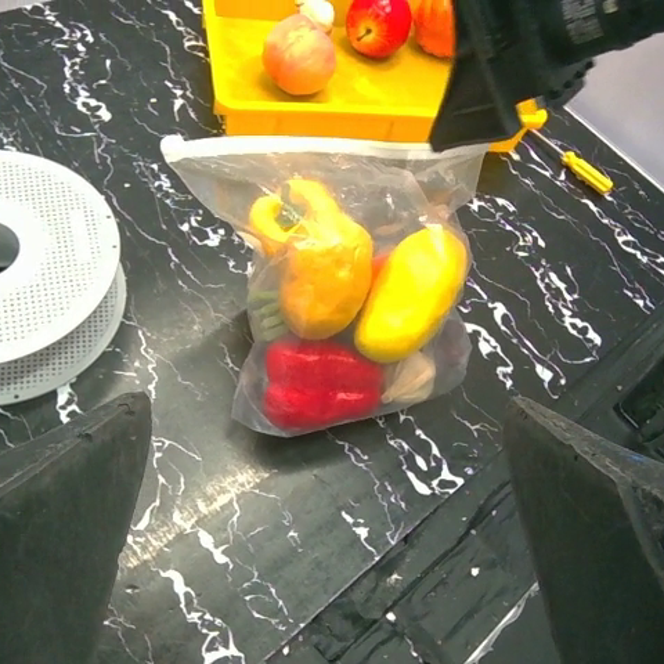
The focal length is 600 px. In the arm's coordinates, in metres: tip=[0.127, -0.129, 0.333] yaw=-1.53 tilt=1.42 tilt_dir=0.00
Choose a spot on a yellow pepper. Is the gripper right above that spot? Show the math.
Yellow pepper: at (313, 238)
Spot straight below the gripper: (226, 591)
Gap right in the image ≈ 0.029 m
Gap up in the image ≈ 0.203 m
Image right, in the arm's axes = (cos(yaw), sin(yaw)) = (cos(-1.53), sin(-1.53)) = (0.041, -0.999)
Image up, in the arm's axes = (-sin(yaw), cos(yaw)) = (0.999, 0.041)
Move = gap right · image right + gap up · image up = 0.029 · (0.041, -0.999) + 0.203 · (0.999, 0.041) = (0.204, -0.021) m
Target = tip + move = (0.127, -0.129) + (0.204, -0.021) = (0.331, -0.150) m
Distance to move = √(0.204² + (-0.021)²) = 0.205 m
Lined up (within 0.02 m)? 0.205 ≥ 0.02, so no
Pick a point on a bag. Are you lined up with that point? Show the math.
Bag: at (342, 206)
Spot straight below the gripper: (226, 591)
Gap right in the image ≈ 0.051 m
Gap up in the image ≈ 0.240 m
Image right, in the arm's axes = (cos(yaw), sin(yaw)) = (cos(-1.53), sin(-1.53)) = (0.041, -0.999)
Image up, in the arm's axes = (-sin(yaw), cos(yaw)) = (0.999, 0.041)
Move = gap right · image right + gap up · image up = 0.051 · (0.041, -0.999) + 0.240 · (0.999, 0.041) = (0.242, -0.041) m
Target = tip + move = (0.127, -0.129) + (0.242, -0.041) = (0.369, -0.170) m
Distance to move = √(0.242² + (-0.041)²) = 0.245 m
Lined up (within 0.02 m)? 0.245 ≥ 0.02, so no
